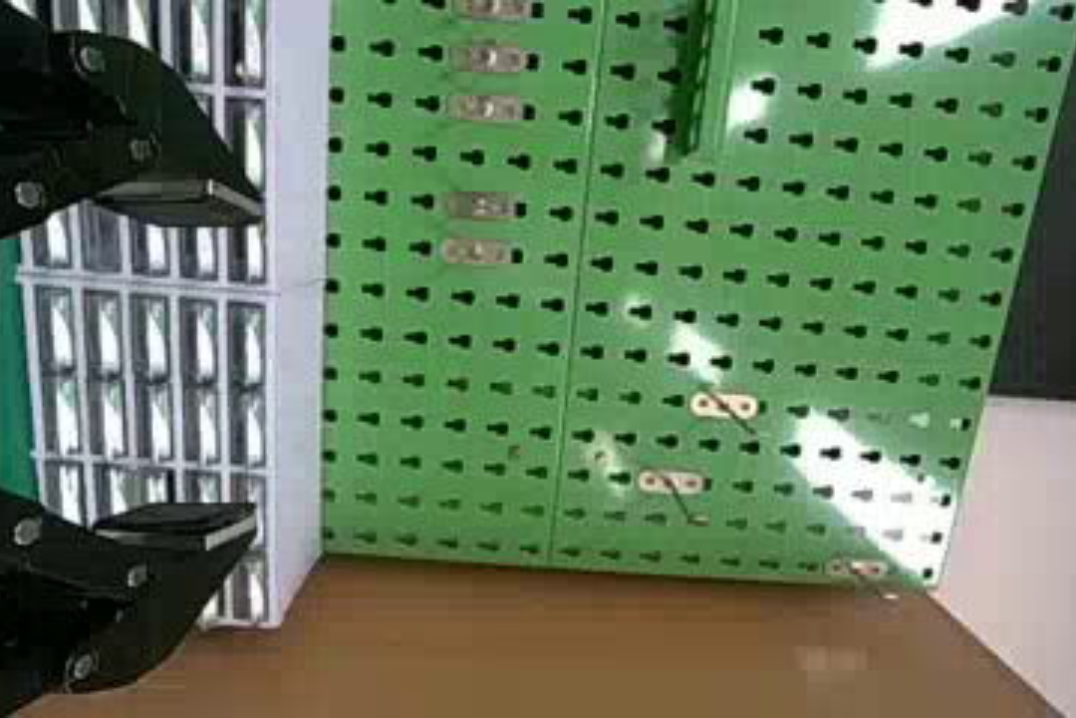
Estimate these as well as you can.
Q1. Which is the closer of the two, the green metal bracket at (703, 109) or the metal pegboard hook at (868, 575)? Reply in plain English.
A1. The green metal bracket, it seems.

